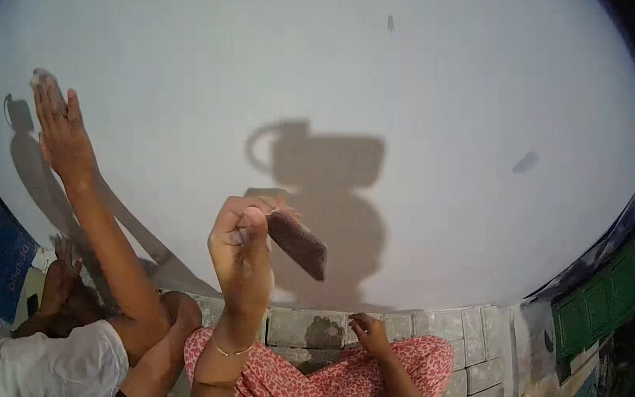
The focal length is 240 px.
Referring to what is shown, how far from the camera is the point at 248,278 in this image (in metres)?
0.187

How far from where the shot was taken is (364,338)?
46.2 centimetres

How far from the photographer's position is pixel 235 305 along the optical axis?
0.641 ft

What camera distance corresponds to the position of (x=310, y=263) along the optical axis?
8.38 inches

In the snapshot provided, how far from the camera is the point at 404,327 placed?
2.053 feet

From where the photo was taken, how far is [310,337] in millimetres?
569

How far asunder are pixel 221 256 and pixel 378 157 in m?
0.185

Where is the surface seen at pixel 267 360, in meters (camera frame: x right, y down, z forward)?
(-0.092, 0.316, 0.387)

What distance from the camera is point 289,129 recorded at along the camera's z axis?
0.232m

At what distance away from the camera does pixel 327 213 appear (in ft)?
1.064

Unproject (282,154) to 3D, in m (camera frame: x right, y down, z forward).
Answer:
(-0.036, -0.046, 0.250)

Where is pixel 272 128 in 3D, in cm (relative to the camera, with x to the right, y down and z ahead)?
(-4.4, -7.0, 23.1)

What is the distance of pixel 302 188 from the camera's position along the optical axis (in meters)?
0.288

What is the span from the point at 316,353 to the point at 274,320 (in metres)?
0.148
